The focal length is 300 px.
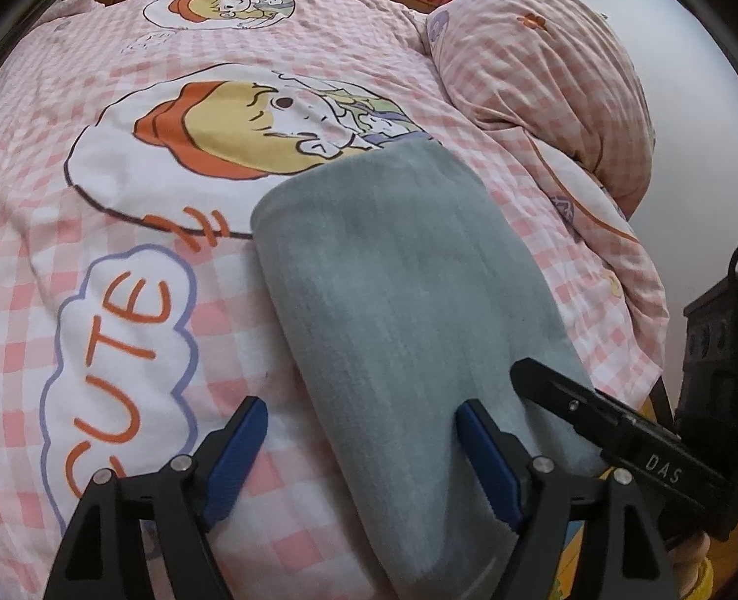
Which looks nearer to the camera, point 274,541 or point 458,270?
point 274,541

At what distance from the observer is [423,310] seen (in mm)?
120

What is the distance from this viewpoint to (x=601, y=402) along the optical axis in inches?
3.69

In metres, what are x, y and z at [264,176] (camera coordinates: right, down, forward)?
(-0.062, -0.075, 0.162)

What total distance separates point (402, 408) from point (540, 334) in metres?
0.100

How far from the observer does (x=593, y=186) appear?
31.5 centimetres

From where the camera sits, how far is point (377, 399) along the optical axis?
95 millimetres

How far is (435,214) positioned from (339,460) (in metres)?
0.115

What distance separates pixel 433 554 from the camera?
0.078m

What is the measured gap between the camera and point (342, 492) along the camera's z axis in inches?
3.68

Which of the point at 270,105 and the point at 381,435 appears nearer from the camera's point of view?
the point at 381,435

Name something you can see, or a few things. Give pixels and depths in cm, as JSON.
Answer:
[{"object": "bed", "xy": [128, 331], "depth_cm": 9.2}]

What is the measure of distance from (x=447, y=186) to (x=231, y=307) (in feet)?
0.403

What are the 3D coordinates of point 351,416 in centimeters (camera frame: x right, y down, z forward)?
(-0.6, 3.8, 9.3)

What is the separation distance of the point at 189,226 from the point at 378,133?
0.193 metres

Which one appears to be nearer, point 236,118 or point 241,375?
point 241,375

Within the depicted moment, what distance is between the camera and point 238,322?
112 mm

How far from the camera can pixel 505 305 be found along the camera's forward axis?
0.469 ft
